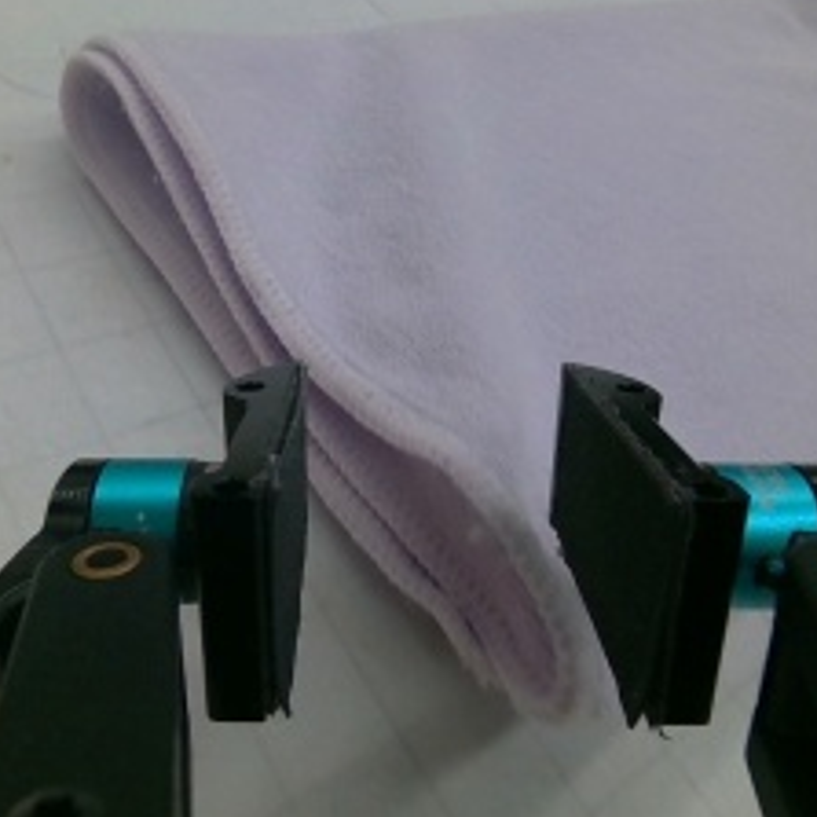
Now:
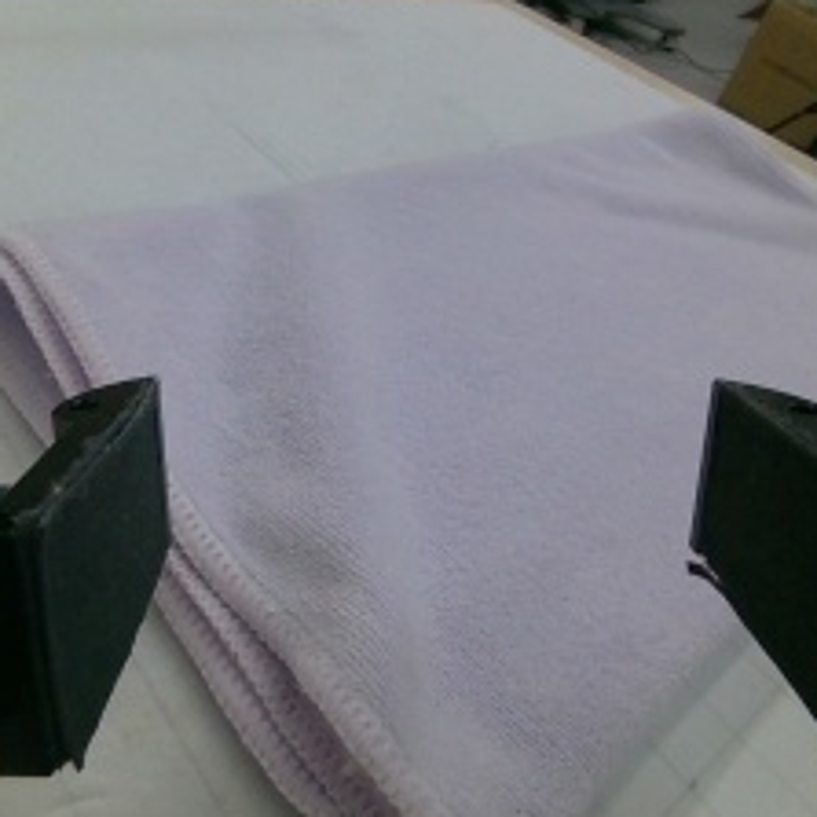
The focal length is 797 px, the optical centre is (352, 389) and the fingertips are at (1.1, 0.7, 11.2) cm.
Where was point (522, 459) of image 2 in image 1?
[631, 310]
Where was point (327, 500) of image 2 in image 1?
[438, 313]
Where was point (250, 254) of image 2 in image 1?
[354, 88]
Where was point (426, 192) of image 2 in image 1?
[534, 43]
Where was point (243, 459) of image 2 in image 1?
[344, 273]
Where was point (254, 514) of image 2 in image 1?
[358, 317]
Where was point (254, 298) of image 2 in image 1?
[358, 130]
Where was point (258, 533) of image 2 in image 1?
[362, 332]
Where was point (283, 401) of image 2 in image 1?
[389, 225]
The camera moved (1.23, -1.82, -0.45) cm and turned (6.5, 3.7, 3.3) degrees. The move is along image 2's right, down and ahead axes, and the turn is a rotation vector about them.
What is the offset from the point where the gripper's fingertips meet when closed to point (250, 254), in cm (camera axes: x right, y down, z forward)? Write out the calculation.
In image 1: (354, 88)
Lens distortion: small
Corrected for the turn = (354, 88) rotated by (-6.5, -3.7, -3.3) degrees = (289, 189)
Disparity in y = 189 − 254 = -65 px
Pixels from centre = 189 − 389 = -200 px
Depth = (focal length × move down − pixels from centre × move ahead) / disparity = (797 × (-1.82) − (-200) × (-0.45)) / (-65) = (-1450.54 − 90) / (-65) = -1540.54 / (-65) = 23.7 cm
Right of the camera = (x − centre x) × depth / focal length = (250 − 352) × 23.7 / 797 = -3.0 cm
Down from the camera = (y − centre y) × depth / focal length = (254 − 389) × 23.7 / 797 = -4.0 cm
From the fingertips = (right, down, depth) − fingertips = (-3.0, -4.0, 23.7) − (1.1, 0.7, 11.2) = (-4.1, -4.7, 12.5) cm
Between the fingers? no
